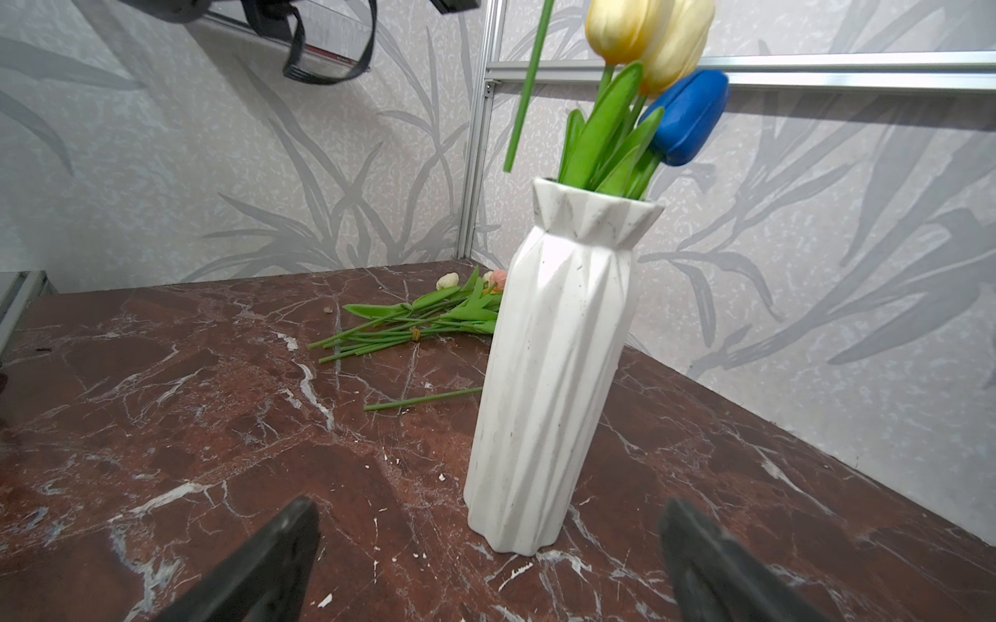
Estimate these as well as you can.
white ribbed vase (x, y)	[555, 350]
loose green stem (x, y)	[426, 398]
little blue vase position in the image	little blue vase not visible
